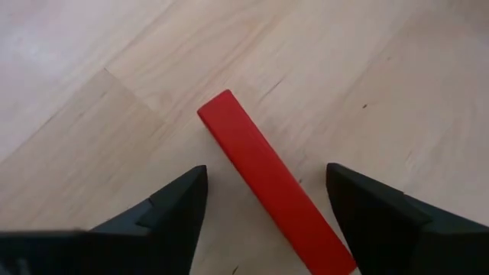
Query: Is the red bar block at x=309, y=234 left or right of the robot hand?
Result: The red bar block at x=309, y=234? right.
